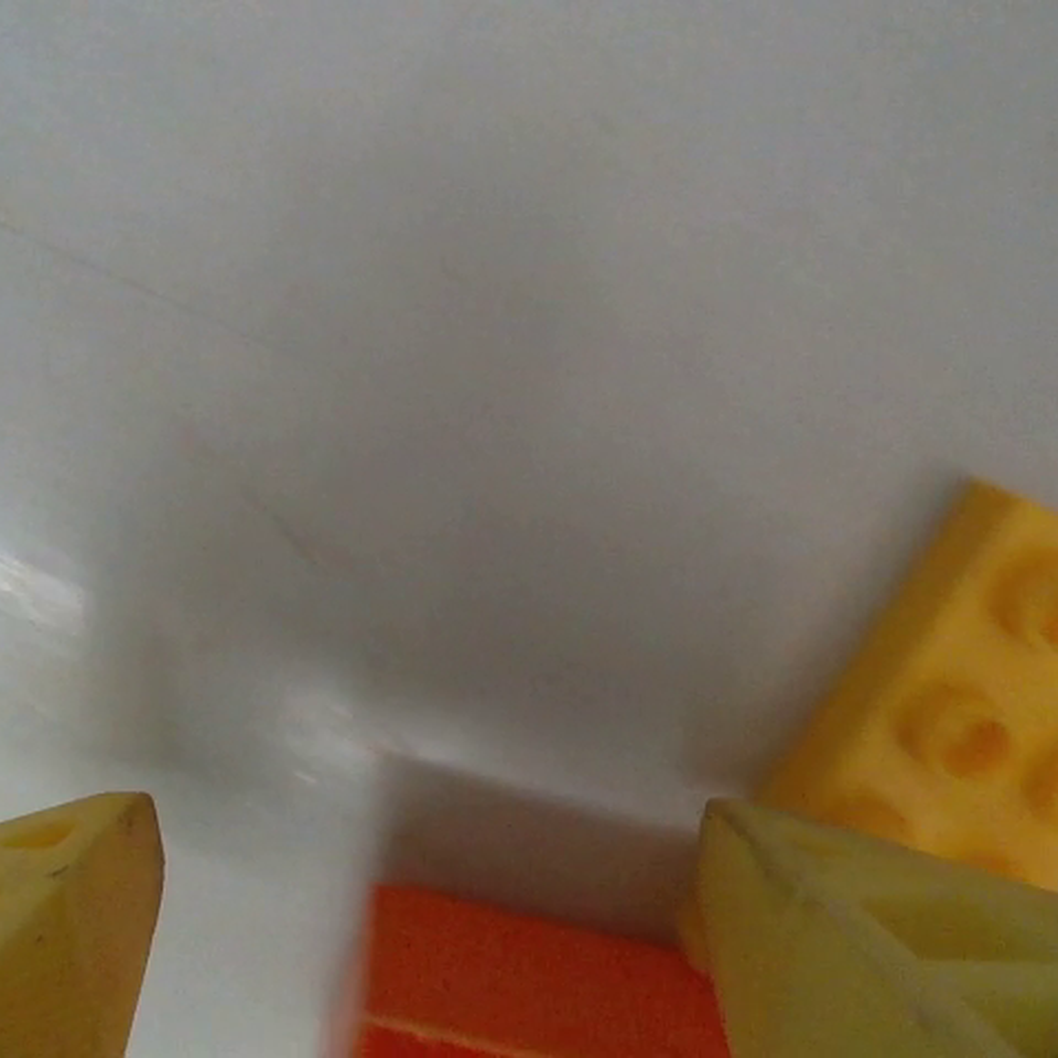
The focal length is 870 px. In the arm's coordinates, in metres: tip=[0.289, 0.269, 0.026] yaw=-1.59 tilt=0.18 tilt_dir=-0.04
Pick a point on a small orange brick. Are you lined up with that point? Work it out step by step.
Small orange brick: pixel (534, 981)
Going straight down, the gripper lands at: (430, 788)
Offset right in the image ≈ 0.011 m
Offset up in the image ≈ -0.016 m
Image right, in the arm's axes = (cos(yaw), sin(yaw)) = (cos(-1.59), sin(-1.59)) = (-0.019, -1.000)
Image up, in the arm's axes = (-sin(yaw), cos(yaw)) = (1.000, -0.019)
Move = offset right × image right + offset up × image up = 0.011 × (-0.019, -1.000) + (-0.016) × (1.000, -0.019) = (-0.016, -0.011) m
Target = tip + move = (0.289, 0.269) + (-0.016, -0.011) = (0.273, 0.258) m
Distance to move = √((-0.016)² + (-0.011)²) = 0.019 m
Lined up (within 0.02 m)? 0.019 < 0.02, so yes
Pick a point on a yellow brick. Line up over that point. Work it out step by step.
Yellow brick: pixel (988, 704)
Going straight down, the gripper lands at: (430, 788)
Offset right in the image ≈ 0.058 m
Offset up in the image ≈ 0.017 m
Image right, in the arm's axes = (cos(yaw), sin(yaw)) = (cos(-1.59), sin(-1.59)) = (-0.019, -1.000)
Image up, in the arm's axes = (-sin(yaw), cos(yaw)) = (1.000, -0.019)
Move = offset right × image right + offset up × image up = 0.058 × (-0.019, -1.000) + 0.017 × (1.000, -0.019) = (0.016, -0.058) m
Target = tip + move = (0.289, 0.269) + (0.016, -0.058) = (0.305, 0.211) m
Distance to move = √(0.016² + (-0.058)²) = 0.060 m
Lined up before the move (within 0.02 m)? 0.060 ≥ 0.02, so no
